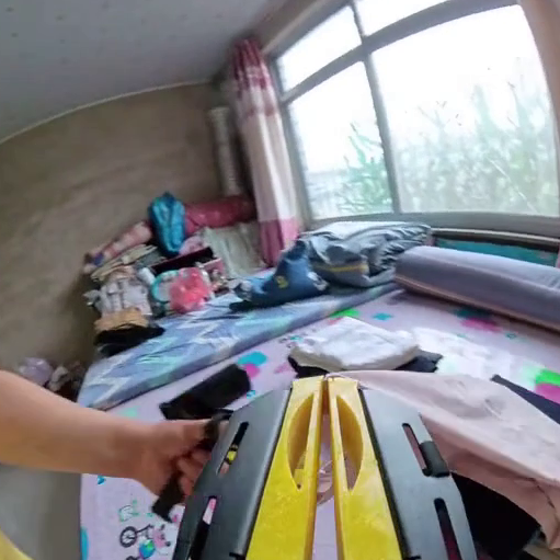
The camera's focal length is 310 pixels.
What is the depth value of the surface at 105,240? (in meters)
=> 3.035 m
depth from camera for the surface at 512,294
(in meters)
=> 0.999 m
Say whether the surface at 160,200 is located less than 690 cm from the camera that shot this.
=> yes
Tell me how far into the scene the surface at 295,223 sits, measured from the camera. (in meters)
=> 2.913 m
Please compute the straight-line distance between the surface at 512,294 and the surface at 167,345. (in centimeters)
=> 157.4 cm
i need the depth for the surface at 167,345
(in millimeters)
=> 1503 mm
